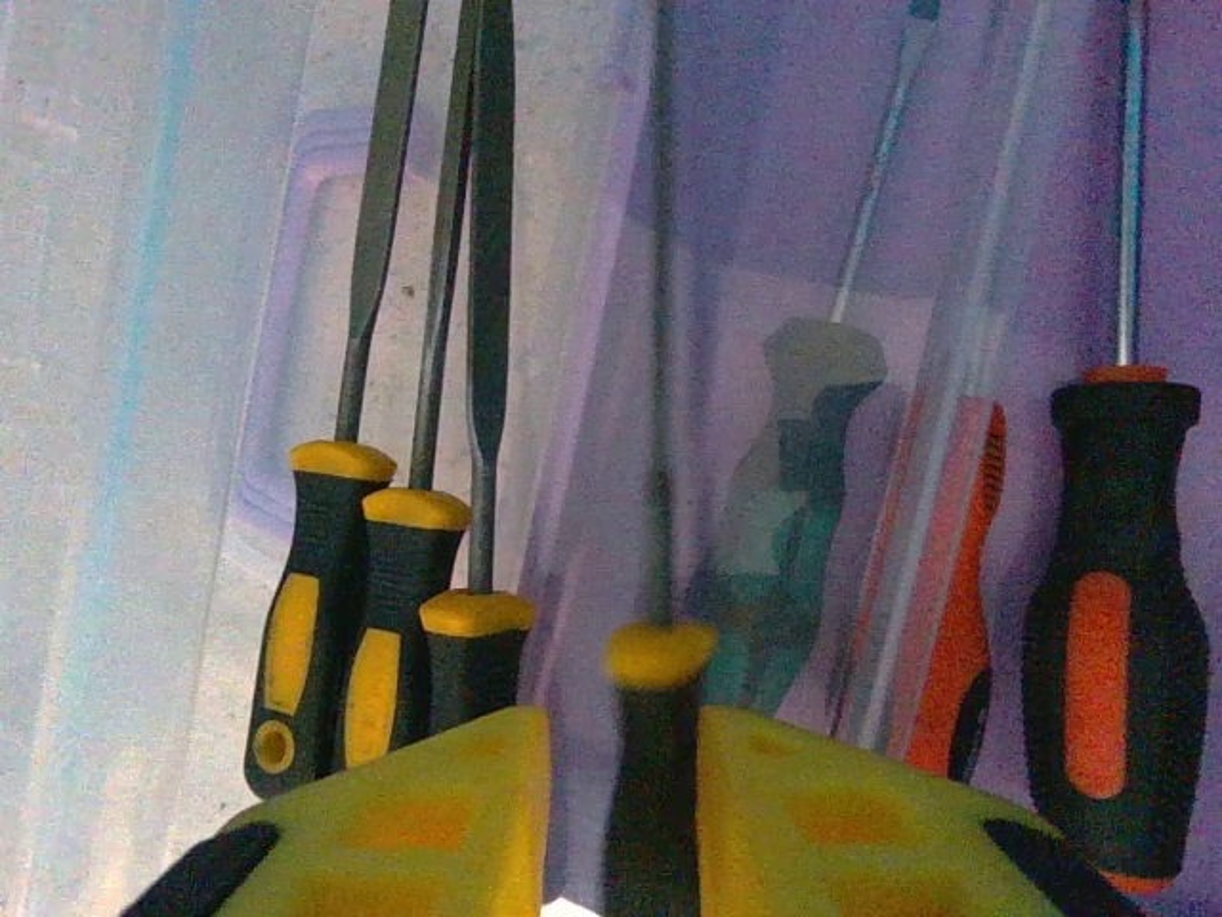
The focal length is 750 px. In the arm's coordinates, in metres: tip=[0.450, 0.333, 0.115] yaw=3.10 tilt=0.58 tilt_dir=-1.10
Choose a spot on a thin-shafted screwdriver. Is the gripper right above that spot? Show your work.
Thin-shafted screwdriver: pixel (1114, 640)
Spot straight below the gripper: (633, 734)
Error right in the picture ≈ 0.073 m
Error up in the picture ≈ 0.004 m
Picture right, in the arm's axes = (cos(yaw), sin(yaw)) = (cos(3.10), sin(3.10)) = (-0.999, 0.042)
Picture up, in the arm's axes = (-sin(yaw), cos(yaw)) = (-0.042, -0.999)
Move = error right × picture right + error up × picture up = 0.073 × (-0.999, 0.042) + 0.004 × (-0.042, -0.999) = (-0.073, -0.001) m
Target = tip + move = (0.450, 0.333) + (-0.073, -0.001) = (0.377, 0.332) m
Distance to move = √((-0.073)² + (-0.001)²) = 0.073 m
Lined up (within 0.02 m)? 0.073 ≥ 0.02, so no
